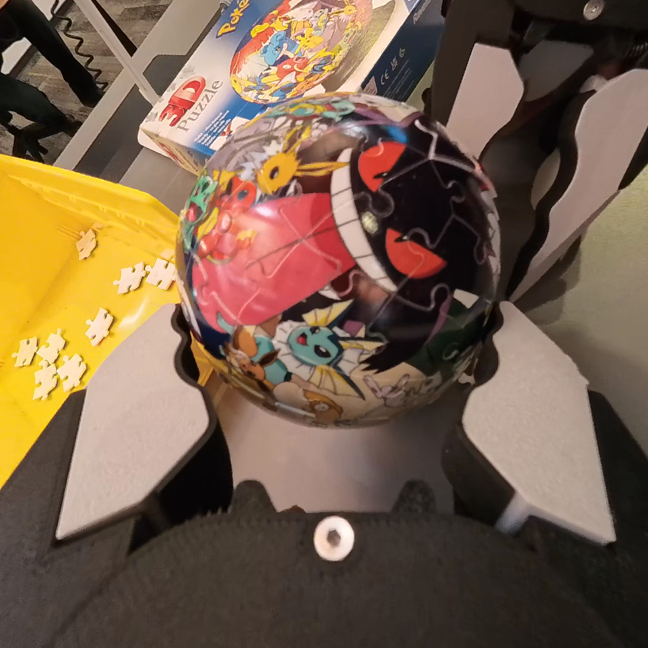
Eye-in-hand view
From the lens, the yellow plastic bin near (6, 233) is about 31.9 cm away.
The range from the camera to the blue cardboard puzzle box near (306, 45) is 23.4 cm.
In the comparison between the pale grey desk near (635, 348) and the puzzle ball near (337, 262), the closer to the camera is the puzzle ball.
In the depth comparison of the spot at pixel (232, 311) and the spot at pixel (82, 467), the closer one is the spot at pixel (82, 467).
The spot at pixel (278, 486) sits 19.5 cm from the camera.
